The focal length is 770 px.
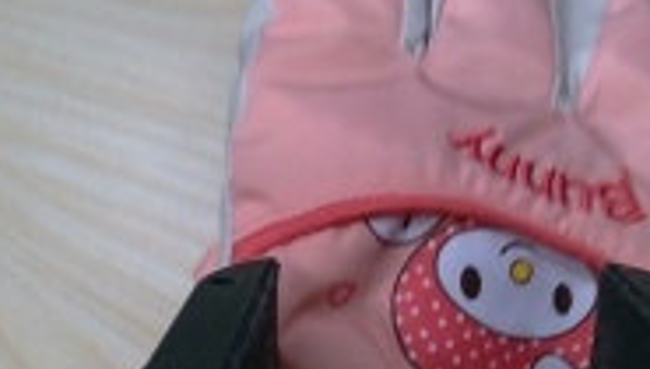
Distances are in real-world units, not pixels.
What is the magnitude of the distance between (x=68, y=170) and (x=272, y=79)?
74 millimetres

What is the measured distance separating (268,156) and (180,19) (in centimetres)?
9.5

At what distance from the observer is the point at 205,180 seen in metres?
0.18

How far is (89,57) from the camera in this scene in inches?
8.16

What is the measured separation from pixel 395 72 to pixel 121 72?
0.09 metres

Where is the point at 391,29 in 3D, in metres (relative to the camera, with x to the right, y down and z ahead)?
(0.013, -0.029, 0.148)

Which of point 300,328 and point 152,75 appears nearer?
point 300,328

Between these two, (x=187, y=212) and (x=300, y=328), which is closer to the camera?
(x=300, y=328)

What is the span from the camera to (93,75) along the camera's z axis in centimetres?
20.4

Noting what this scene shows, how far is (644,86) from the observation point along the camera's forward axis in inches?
5.76

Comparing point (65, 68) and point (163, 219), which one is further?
point (65, 68)

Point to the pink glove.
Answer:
(497,195)

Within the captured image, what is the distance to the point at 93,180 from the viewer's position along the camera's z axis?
187 millimetres

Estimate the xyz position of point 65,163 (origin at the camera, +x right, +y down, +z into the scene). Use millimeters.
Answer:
(-63, -5, 191)

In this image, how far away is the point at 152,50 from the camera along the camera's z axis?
0.21m

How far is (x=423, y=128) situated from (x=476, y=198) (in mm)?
17

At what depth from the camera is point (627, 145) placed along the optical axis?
0.14 m

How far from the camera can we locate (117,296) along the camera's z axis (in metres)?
0.17
